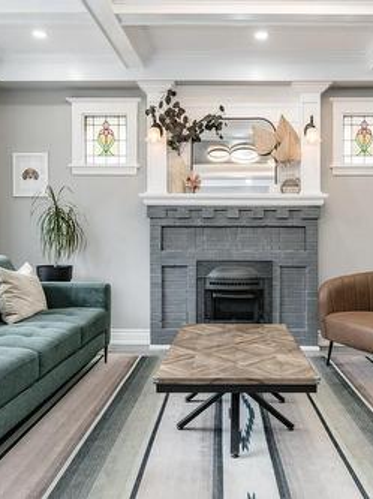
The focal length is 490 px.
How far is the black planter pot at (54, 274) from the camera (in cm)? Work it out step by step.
Opposite edges: (36, 273), (72, 273)
True size ≈ 34.2 cm
Size in the image = 72 − 36 = 36 px
Depth = focal length × true size / size in the image = 490 × 34.2 / 36 = 465.5 cm
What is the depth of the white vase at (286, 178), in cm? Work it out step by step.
Opposite edges: (288, 162), (288, 193)
True size ≈ 31.2 cm
Size in the image = 193 − 162 = 31 px
Depth = focal length × true size / size in the image = 490 × 31.2 / 31 = 493.2 cm
